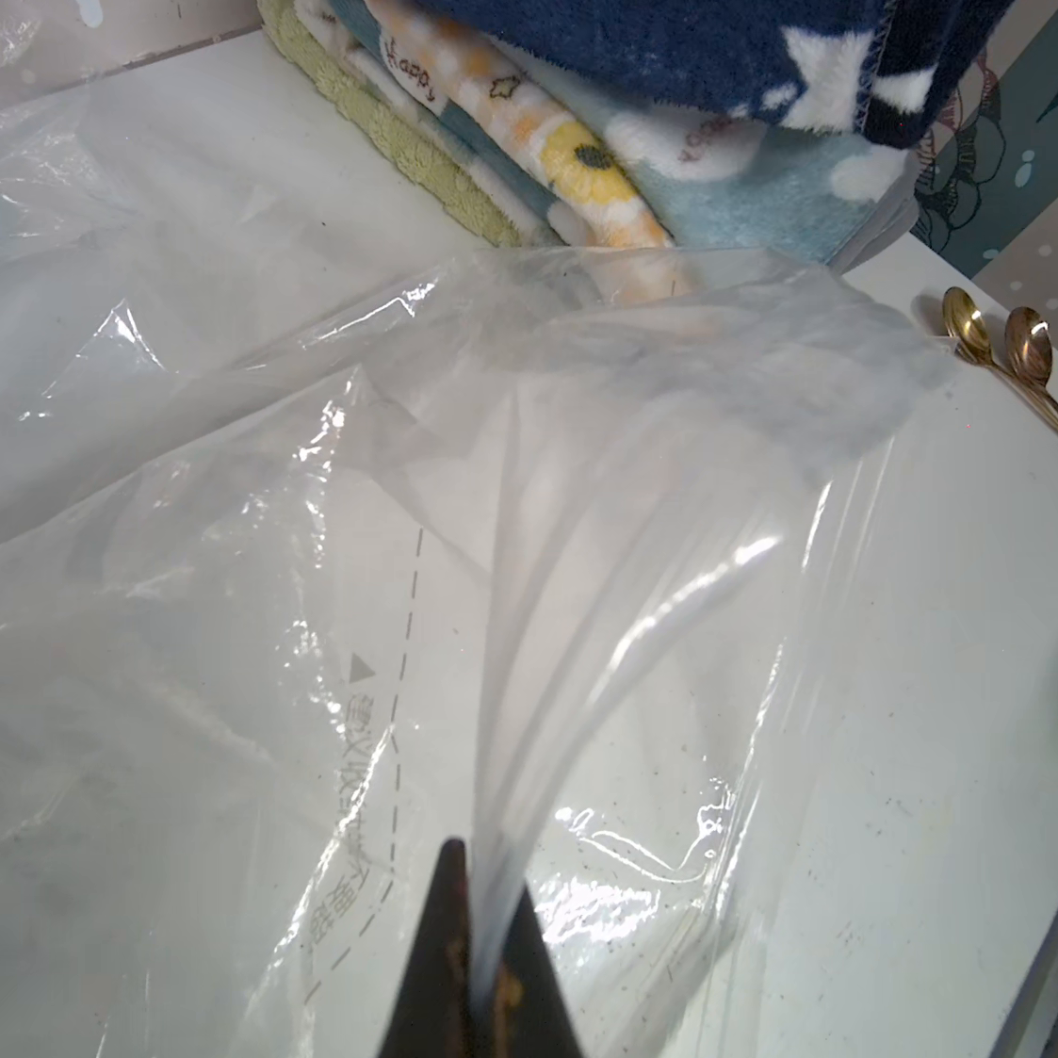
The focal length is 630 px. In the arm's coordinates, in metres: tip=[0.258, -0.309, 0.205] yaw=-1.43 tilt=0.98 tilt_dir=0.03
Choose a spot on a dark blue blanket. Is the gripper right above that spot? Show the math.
Dark blue blanket: at (796, 37)
Where the gripper would land: (399, 873)
Gap right in the image ≈ 0.122 m
Gap up in the image ≈ 0.246 m
Image right, in the arm's axes = (cos(yaw), sin(yaw)) = (cos(-1.43), sin(-1.43)) = (0.140, -0.990)
Image up, in the arm's axes = (-sin(yaw), cos(yaw)) = (0.990, 0.140)
Move = gap right × image right + gap up × image up = 0.122 × (0.140, -0.990) + 0.246 × (0.990, 0.140) = (0.261, -0.086) m
Target = tip + move = (0.258, -0.309) + (0.261, -0.086) = (0.519, -0.395) m
Distance to move = √(0.261² + (-0.086)²) = 0.275 m
Lined up (within 0.02 m)? 0.275 ≥ 0.02, so no
